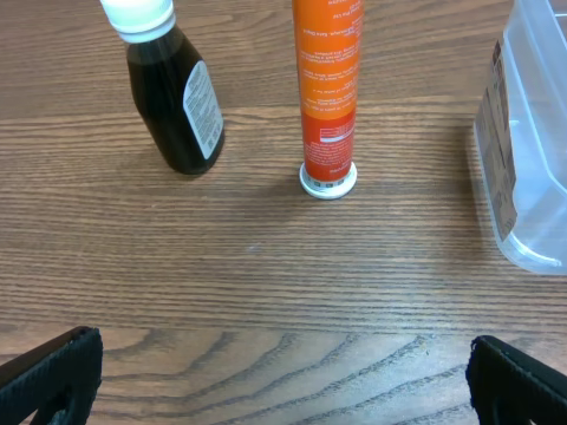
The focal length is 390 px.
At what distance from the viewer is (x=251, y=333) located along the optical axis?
7.52 inches

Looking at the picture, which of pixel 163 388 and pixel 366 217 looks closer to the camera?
pixel 163 388

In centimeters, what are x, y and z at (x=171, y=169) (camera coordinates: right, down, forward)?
(-7.4, -2.8, 25.4)

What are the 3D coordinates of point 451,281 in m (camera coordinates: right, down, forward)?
(0.086, 0.035, 0.195)

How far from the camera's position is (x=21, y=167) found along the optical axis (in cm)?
27.0

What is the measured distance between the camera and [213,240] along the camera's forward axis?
8.74 inches

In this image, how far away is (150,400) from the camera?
7.04 inches

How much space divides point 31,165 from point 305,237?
20.4cm

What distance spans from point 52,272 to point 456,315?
0.222 meters

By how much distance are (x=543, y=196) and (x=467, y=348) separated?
3.02 inches

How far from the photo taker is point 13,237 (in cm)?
23.7

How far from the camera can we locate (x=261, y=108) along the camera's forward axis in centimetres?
27.7

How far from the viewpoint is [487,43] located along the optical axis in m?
0.291

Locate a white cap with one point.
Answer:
(141, 14)

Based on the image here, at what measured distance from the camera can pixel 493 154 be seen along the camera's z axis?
7.94 inches

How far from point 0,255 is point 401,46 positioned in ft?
1.029

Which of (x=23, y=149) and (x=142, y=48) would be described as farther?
(x=23, y=149)

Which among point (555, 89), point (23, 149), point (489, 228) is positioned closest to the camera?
point (555, 89)

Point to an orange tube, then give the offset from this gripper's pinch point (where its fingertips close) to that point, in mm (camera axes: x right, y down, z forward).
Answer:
(326, 84), offset (19, -88, 66)
